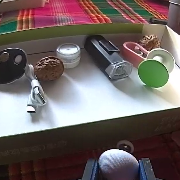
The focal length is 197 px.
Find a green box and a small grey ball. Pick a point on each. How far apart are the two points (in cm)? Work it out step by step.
Green box: pixel (60, 144), depth: about 13.1 cm
Small grey ball: pixel (117, 164), depth: about 11.1 cm
Difference across the image: about 4.0 cm
Depth difference = 13.1 - 11.1 = 2.0 cm
Distance = sqrt(difference across the image^2 + depth difference^2) = sqrt(4.0^2 + 2.0^2) = 4.5 cm
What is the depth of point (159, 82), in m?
0.200
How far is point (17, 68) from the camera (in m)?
0.176
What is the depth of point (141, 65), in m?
0.196
